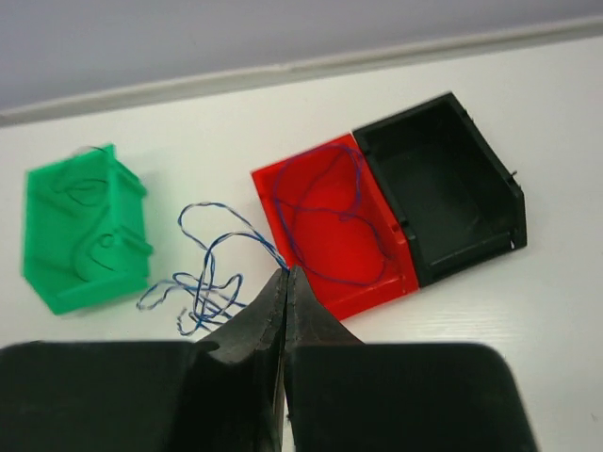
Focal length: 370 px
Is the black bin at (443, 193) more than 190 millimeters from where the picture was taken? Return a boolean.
true

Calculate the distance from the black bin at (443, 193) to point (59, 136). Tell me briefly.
About 584 millimeters, straight-line.

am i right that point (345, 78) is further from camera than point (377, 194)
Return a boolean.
true

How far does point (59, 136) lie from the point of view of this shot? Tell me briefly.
Depth: 588 millimeters.

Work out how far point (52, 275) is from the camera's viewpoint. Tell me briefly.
439 millimeters or so.

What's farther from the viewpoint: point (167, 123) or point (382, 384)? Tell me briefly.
Point (167, 123) is the more distant one.

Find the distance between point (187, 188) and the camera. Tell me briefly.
That's 511 millimeters.

